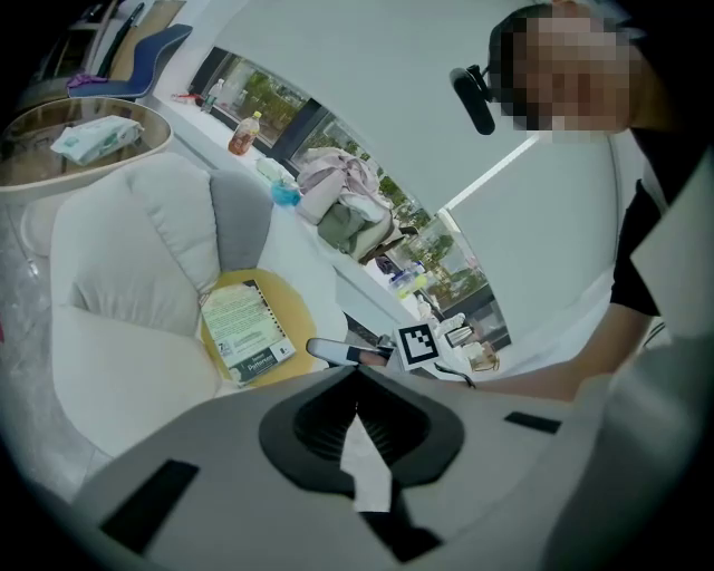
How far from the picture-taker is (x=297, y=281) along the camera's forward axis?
631 millimetres

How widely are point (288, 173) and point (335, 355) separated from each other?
2.664ft

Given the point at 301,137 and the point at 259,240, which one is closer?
the point at 259,240

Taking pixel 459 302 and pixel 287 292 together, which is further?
pixel 459 302

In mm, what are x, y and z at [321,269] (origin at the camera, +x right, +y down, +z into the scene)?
(-154, -67, 716)

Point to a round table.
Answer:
[124, 164]

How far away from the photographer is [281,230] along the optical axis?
607mm

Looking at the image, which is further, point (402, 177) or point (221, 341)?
point (402, 177)

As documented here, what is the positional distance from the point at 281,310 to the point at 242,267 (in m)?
0.21

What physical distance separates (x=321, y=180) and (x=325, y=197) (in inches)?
3.61

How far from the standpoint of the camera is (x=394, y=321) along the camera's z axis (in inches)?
40.11

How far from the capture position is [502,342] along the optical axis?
62.49 inches

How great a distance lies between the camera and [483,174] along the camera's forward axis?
64.8cm

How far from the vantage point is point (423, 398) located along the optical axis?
6.6 centimetres

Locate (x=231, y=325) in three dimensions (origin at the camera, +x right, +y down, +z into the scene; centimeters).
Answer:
(-31.8, 10.2, 36.2)

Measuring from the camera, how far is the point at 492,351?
57.65 inches

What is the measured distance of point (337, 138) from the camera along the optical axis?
2.701 ft

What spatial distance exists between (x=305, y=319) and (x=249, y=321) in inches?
8.10
